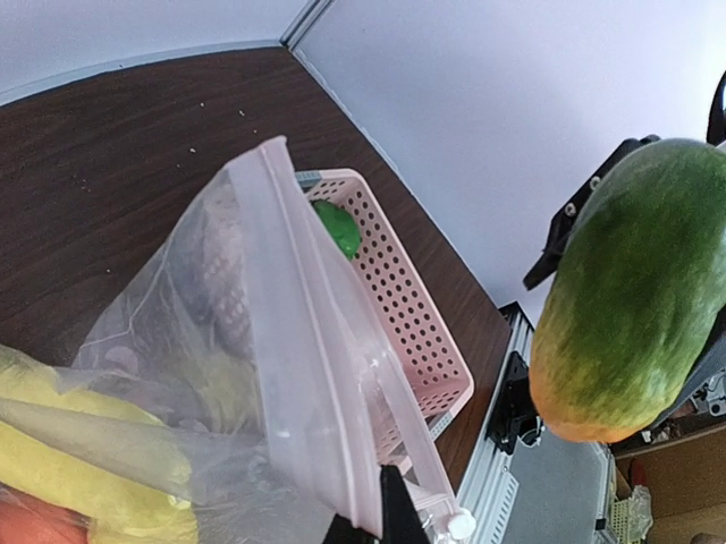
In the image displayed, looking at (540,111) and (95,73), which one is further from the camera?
(540,111)

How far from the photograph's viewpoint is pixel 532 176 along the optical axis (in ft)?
1.968

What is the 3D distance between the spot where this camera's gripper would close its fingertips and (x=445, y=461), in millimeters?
416

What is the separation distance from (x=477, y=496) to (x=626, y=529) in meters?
1.140

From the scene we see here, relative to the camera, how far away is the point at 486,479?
48.8 cm

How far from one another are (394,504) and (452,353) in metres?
0.365

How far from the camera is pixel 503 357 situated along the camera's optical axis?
0.649m

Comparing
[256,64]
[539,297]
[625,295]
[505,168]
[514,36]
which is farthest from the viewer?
[539,297]

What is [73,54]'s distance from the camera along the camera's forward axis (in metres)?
0.298

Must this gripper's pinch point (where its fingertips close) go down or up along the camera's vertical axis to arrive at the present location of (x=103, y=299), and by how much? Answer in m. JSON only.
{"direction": "up", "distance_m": 0.039}

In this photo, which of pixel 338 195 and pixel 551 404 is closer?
pixel 551 404

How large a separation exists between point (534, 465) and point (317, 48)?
87.4 cm

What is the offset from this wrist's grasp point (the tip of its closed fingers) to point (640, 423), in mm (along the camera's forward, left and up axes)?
(2, -84, 8)

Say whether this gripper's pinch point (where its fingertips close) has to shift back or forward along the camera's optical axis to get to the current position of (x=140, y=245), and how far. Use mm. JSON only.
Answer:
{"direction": "forward", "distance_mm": 219}

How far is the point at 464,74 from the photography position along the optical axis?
0.559 metres

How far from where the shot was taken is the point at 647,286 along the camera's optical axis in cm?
9.1

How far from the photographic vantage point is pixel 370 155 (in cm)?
63.0

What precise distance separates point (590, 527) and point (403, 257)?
2.521 ft

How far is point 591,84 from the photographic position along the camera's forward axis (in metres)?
0.477

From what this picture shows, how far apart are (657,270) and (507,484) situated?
1.790 ft

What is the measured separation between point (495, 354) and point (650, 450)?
9.075 ft

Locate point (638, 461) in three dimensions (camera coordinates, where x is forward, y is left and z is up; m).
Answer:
(2.133, -1.949, -1.312)

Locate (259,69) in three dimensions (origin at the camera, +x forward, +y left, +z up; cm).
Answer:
(53.1, 18.3, 34.4)

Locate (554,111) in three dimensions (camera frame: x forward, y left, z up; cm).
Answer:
(52.8, -29.3, 27.8)

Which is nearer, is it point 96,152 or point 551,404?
point 551,404

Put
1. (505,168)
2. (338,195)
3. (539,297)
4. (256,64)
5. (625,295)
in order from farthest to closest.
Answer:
(539,297) > (505,168) > (256,64) > (338,195) > (625,295)

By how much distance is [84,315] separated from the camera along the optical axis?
255 millimetres
